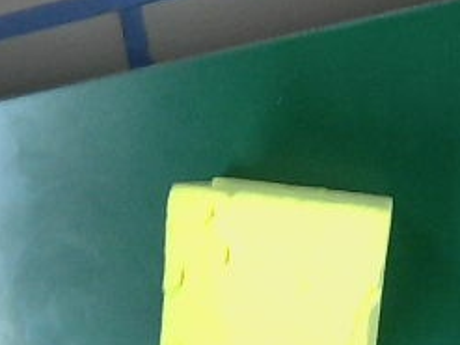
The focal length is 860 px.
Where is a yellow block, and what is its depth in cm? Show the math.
Position in the image: (272, 304)
Endpoints: (163, 292), (378, 318)
Apparent size = √((378 − 163)² + (318 − 292)²) = 217 px
Real size ≈ 6.5 cm
Distance from the camera = focal length × real size ÷ apparent size = 860 × 6.5 ÷ 217 = 25.8 cm
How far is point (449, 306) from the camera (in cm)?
28.9
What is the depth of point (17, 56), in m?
0.364
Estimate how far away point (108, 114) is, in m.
0.289
